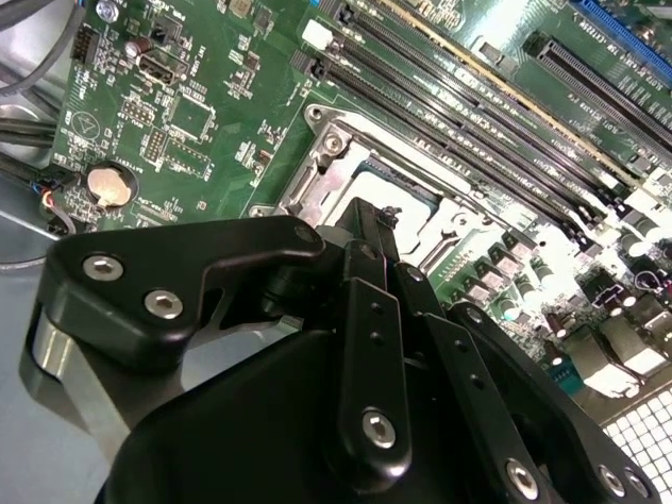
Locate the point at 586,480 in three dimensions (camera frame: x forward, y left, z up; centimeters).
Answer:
(7.7, -4.6, -4.2)

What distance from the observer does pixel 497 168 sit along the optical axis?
0.18 meters

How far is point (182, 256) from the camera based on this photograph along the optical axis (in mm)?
82

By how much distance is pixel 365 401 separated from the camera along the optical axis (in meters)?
0.07

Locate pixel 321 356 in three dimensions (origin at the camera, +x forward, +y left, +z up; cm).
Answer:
(8.2, 0.3, -2.0)

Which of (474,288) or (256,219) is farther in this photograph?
(474,288)

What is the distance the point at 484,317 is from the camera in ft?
0.40

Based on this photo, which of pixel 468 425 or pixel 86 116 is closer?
pixel 468 425

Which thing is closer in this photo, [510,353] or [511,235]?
[510,353]

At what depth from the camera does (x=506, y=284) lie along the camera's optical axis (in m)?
0.22

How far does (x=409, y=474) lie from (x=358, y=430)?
1.3cm

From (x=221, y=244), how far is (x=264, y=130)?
104 mm

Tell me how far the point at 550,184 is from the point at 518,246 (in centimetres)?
3.2

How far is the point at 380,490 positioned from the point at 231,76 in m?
0.16

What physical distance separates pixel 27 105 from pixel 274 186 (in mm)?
124

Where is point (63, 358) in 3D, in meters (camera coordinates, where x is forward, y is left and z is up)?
(0.072, 0.047, -0.018)

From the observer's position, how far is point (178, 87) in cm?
17.3

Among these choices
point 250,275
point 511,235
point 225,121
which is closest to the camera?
point 250,275

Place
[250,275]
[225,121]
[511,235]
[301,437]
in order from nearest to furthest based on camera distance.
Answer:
1. [301,437]
2. [250,275]
3. [225,121]
4. [511,235]

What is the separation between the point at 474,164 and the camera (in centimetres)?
18.2

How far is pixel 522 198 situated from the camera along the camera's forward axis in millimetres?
188

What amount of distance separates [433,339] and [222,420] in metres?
0.05

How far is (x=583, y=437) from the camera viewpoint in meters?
0.09
